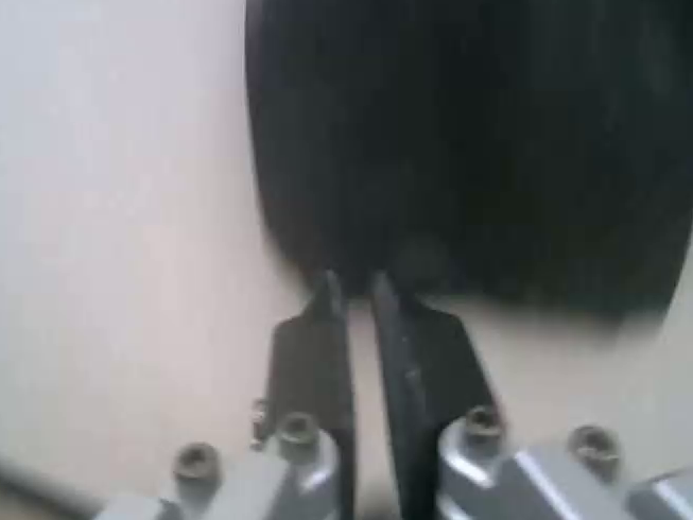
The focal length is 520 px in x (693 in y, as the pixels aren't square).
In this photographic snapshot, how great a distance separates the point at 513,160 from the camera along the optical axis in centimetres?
36.3

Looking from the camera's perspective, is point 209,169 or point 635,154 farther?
point 209,169

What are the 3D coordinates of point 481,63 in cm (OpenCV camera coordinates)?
(8.7, -9.6, 34.8)

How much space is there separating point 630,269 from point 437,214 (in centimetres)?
13.8

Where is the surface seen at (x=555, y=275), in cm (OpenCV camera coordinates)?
(15.5, 0.9, 39.2)

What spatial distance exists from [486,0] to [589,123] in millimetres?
89

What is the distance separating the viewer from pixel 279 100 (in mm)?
393

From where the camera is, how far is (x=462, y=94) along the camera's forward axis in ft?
1.177

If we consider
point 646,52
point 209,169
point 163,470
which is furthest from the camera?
point 163,470

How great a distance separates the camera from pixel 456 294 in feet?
1.363

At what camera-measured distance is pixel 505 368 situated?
43.8 centimetres

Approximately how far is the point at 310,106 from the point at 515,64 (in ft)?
0.469

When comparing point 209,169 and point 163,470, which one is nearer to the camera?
point 209,169

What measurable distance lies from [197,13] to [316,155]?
0.470 feet

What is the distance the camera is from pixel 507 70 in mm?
344

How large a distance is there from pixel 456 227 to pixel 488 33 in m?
0.105

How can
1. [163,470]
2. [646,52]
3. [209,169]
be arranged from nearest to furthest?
[646,52]
[209,169]
[163,470]

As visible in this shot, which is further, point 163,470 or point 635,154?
point 163,470

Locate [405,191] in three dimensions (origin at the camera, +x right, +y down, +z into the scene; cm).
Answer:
(4.4, -3.8, 39.1)

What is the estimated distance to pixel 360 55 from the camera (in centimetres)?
36.9

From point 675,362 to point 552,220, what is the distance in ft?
0.438

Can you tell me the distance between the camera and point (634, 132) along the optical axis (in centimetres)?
34.0

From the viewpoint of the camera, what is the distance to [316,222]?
416mm
